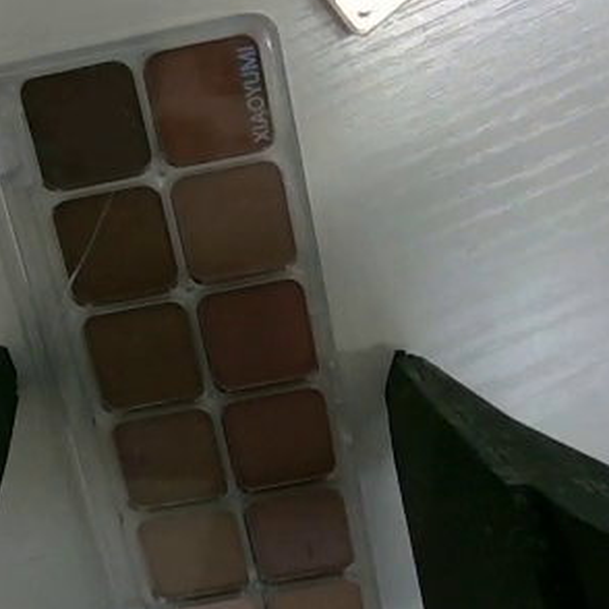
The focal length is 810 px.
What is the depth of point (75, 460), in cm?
15.3
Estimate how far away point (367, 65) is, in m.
0.14
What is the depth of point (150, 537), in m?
0.16
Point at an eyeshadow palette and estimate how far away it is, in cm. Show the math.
Location: (141, 160)
Endpoints: (51, 402), (331, 346)
Size in the image = √((331 - 51)² + (402 - 346)²) = 286 px
True size ≈ 5.3 cm
Depth = focal length · true size / size in the image = 810 · 5.3 / 286 = 15.0 cm
